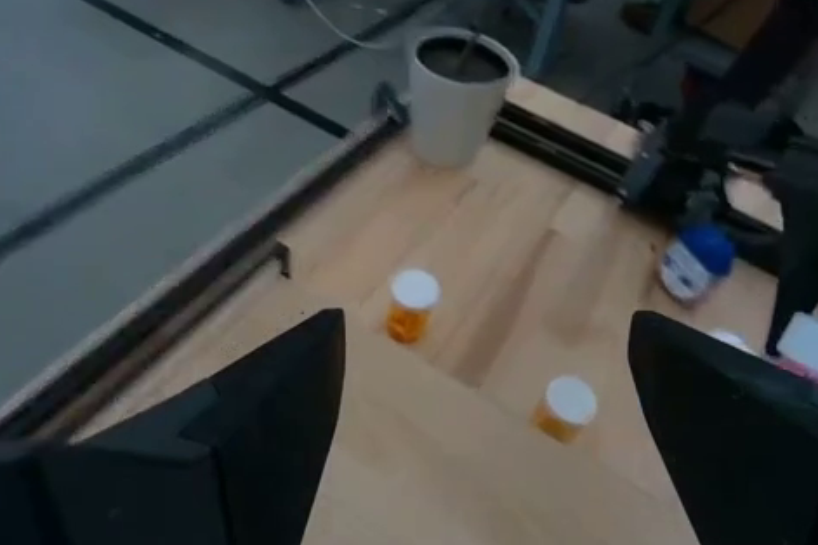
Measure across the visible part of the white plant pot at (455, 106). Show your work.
Physical size ≈ 11.6 cm
Edges: (410, 98), (504, 98)
Apparent size = 504 - 410 = 94 px
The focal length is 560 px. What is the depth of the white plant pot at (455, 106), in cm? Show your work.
Depth = focal length · physical size / apparent size = 560 · 11.6 / 94 = 69.1 cm
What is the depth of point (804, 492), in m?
0.064
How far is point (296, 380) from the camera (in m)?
0.077
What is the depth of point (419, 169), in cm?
74.9
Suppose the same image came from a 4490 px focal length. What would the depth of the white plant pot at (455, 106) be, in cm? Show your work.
Depth = focal length · physical size / apparent size = 4490 · 11.6 / 94 = 554.1 cm
